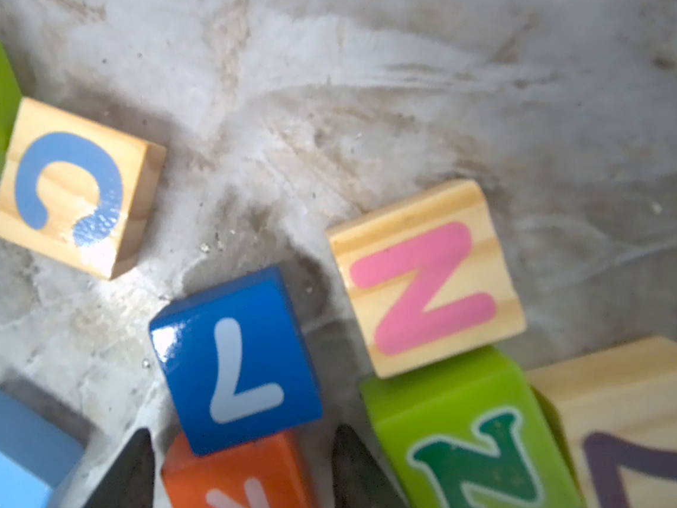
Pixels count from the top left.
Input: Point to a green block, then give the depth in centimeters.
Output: <471, 460>, 8.6 centimeters
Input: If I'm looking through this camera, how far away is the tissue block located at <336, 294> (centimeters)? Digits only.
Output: Not in frame
